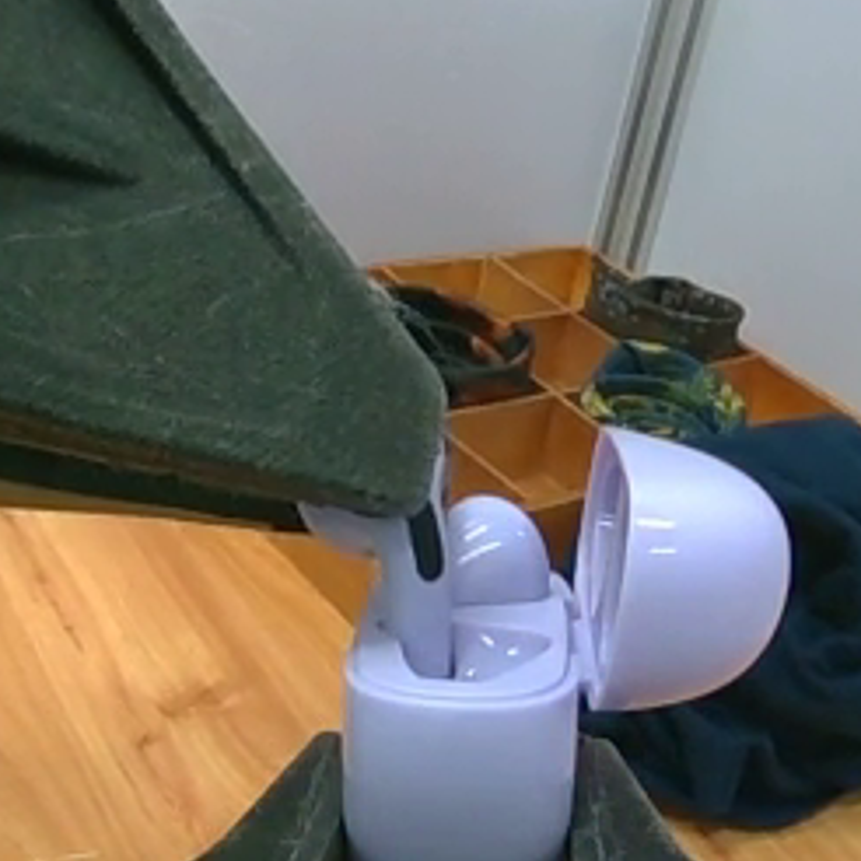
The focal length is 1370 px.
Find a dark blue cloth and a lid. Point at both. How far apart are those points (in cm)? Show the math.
Dark blue cloth: pixel (859, 698), depth ~ 52.9 cm
Lid: pixel (680, 551), depth ~ 11.2 cm
Offset across the image ~ 12.5 cm
Depth offset = 52.9 - 11.2 = 41.7 cm
Total distance = sqrt(offset across the image**2 + depth offset**2) = sqrt(12.5**2 + 41.7**2) = 43.5 cm
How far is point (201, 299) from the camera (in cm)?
11.2
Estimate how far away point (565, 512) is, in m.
0.640
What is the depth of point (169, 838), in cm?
48.2
